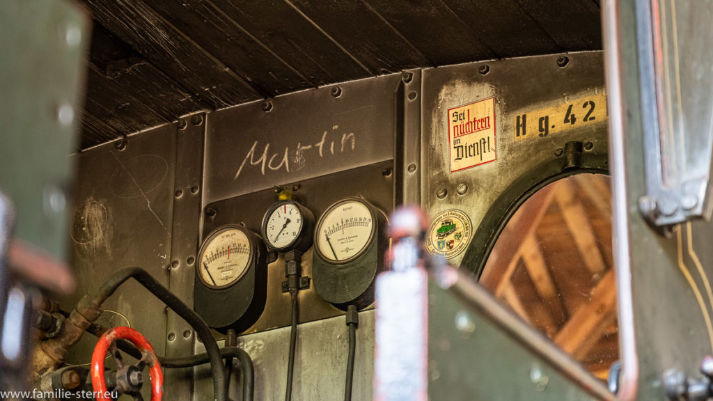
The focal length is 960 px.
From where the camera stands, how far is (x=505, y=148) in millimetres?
2588

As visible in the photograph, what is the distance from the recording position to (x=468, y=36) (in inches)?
102

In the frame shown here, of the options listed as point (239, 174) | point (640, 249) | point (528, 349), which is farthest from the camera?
point (239, 174)

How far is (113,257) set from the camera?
307 centimetres

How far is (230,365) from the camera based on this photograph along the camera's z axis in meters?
2.78

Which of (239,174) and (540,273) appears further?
(239,174)

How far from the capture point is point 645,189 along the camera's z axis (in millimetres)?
1099

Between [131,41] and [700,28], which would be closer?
[700,28]

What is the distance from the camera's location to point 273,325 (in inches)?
109

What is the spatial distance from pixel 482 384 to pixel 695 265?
471 millimetres

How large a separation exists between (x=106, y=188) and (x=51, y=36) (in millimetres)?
2759

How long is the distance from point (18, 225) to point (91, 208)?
111 inches

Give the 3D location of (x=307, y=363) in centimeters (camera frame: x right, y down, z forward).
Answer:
(-14, 45, 267)

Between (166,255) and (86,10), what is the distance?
82 cm

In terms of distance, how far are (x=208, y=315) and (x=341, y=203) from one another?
0.52 metres

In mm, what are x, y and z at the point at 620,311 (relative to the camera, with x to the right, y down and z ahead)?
(280, 118, 1019)

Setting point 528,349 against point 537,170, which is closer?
point 528,349

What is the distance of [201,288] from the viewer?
2908mm

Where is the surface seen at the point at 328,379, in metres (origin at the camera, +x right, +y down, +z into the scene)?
(-0.08, 0.49, 2.62)

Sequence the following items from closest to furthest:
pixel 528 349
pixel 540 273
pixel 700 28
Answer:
pixel 528 349 < pixel 700 28 < pixel 540 273

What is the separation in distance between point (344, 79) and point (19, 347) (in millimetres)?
2469

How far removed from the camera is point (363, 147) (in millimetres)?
2791

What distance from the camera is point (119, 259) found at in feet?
10.0
